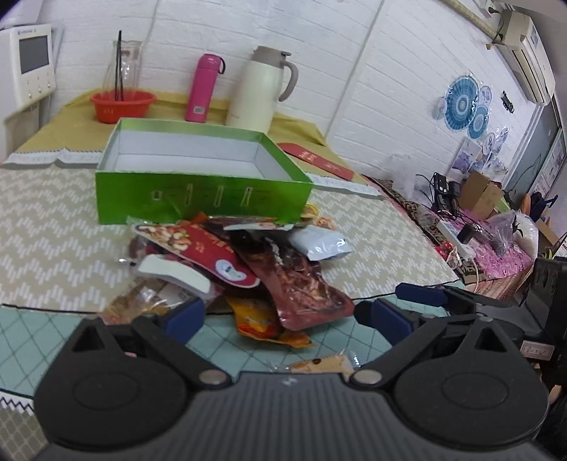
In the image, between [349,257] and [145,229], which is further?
[349,257]

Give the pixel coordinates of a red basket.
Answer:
(122,105)

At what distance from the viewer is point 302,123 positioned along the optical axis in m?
0.83

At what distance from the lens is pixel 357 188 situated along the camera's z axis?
62.4cm

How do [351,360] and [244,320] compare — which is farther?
[351,360]

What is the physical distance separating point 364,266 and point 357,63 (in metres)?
0.76

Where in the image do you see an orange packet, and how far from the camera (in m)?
[259, 319], 0.214 m

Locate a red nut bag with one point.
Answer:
[198, 248]

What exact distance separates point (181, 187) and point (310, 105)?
27.50 inches

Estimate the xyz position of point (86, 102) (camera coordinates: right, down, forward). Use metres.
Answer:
(-0.589, -0.379, 0.506)

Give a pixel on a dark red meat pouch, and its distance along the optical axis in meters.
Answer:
(294,280), 0.242 meters

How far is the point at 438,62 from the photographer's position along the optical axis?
82.8 cm

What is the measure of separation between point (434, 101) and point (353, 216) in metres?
0.91

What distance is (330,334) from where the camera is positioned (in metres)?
0.25

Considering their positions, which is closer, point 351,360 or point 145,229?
point 145,229

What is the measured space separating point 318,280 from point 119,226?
9.22 inches

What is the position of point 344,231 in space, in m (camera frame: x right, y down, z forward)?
(0.087, -0.007, 0.431)

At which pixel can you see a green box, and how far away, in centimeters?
(202, 193), 29.1 centimeters

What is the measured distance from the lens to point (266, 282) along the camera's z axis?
0.22m

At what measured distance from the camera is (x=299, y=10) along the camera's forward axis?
1.914 ft

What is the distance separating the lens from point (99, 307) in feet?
0.59

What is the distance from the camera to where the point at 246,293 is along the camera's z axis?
0.23 m

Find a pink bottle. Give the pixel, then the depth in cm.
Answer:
(204, 89), 60.1 cm
